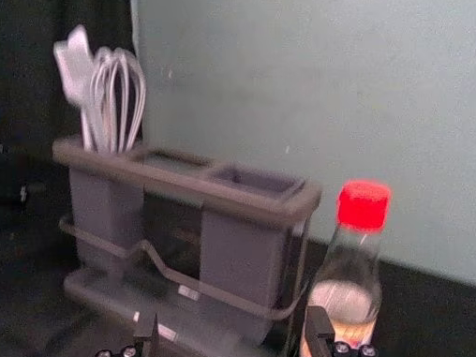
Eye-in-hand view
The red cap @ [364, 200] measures 0.03m across.
